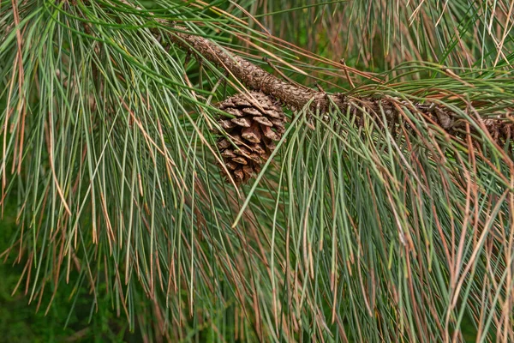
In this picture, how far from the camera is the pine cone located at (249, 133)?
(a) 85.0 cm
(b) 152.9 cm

a

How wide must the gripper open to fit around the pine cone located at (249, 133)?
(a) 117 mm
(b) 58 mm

b

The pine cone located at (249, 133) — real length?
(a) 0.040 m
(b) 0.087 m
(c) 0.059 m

b

